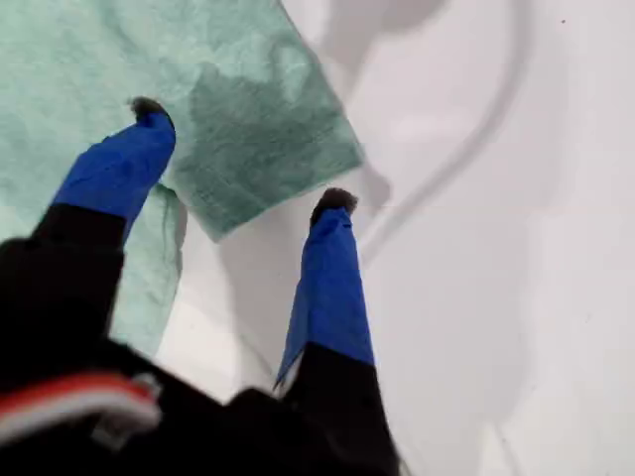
Input: For this photo, is the spot at pixel x=595, y=105 or the spot at pixel x=461, y=382 closer to the camera?
Options: the spot at pixel x=595, y=105 | the spot at pixel x=461, y=382
Output: the spot at pixel x=595, y=105
Input: For this photo, is the spot at pixel x=555, y=71 or the spot at pixel x=371, y=286 closer to the camera?
Options: the spot at pixel x=371, y=286 | the spot at pixel x=555, y=71
Output: the spot at pixel x=555, y=71
Input: For this photo, is the spot at pixel x=561, y=317 or the spot at pixel x=630, y=84 closer to the camera?
Options: the spot at pixel x=630, y=84 | the spot at pixel x=561, y=317
Output: the spot at pixel x=630, y=84
Input: I want to know how far the spot at pixel x=366, y=74 is from the camera.
Options: 17.0 in | 8.6 in
Output: 8.6 in
Input: How far are the spot at pixel x=461, y=382 and the spot at pixel x=595, y=105 from each other?
Options: 12.3 in | 2.8 in | 25.7 in | 5.9 in
Output: 5.9 in
Input: Distance, the spot at pixel x=630, y=84 to the spot at pixel x=555, y=71?
Options: 1.1 in | 0.3 in | 0.6 in
Output: 1.1 in
